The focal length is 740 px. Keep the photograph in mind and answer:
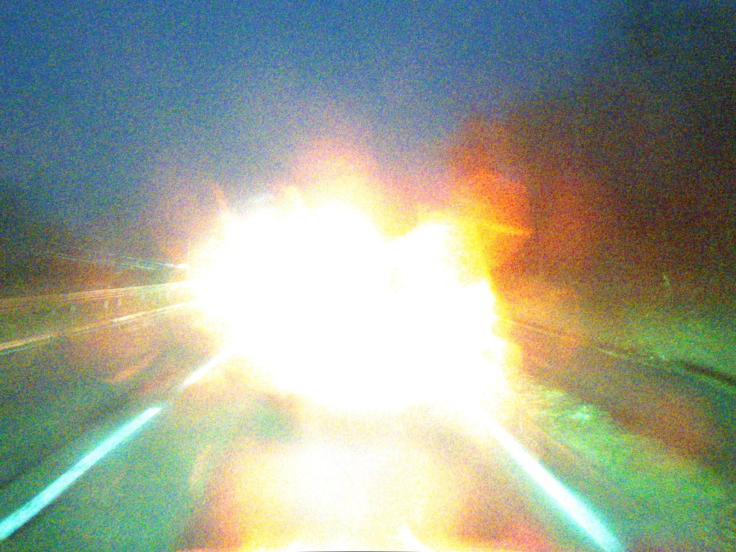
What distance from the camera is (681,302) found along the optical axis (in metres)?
17.4

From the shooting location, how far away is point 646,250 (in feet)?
69.1

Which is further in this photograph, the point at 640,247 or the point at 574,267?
the point at 574,267

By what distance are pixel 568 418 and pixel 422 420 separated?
144 cm

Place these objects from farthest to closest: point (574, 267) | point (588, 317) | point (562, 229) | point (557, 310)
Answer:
1. point (562, 229)
2. point (574, 267)
3. point (557, 310)
4. point (588, 317)

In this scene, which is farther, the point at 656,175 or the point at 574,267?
the point at 574,267

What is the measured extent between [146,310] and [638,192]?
1531cm

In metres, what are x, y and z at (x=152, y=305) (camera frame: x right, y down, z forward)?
(-6.87, 0.91, 23.62)

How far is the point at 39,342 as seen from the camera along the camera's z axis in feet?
45.6

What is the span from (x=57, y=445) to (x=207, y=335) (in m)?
10.2

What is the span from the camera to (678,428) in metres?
7.06

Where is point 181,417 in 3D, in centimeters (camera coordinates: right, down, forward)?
(-191, 138, 756)

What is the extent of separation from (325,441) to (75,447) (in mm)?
2286

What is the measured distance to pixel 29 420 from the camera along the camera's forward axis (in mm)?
7229

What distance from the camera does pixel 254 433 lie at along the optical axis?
23.0ft

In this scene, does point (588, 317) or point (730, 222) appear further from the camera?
point (588, 317)

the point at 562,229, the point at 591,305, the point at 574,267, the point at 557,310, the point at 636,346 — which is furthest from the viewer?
the point at 562,229

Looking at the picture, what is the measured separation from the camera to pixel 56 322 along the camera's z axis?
15.9 m

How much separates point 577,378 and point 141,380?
5.87 meters

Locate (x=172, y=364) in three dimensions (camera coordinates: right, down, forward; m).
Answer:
(-3.07, 1.31, 11.58)

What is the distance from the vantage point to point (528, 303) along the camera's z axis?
94.1 ft

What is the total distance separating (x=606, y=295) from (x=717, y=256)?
7.62 m

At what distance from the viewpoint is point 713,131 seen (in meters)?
16.4
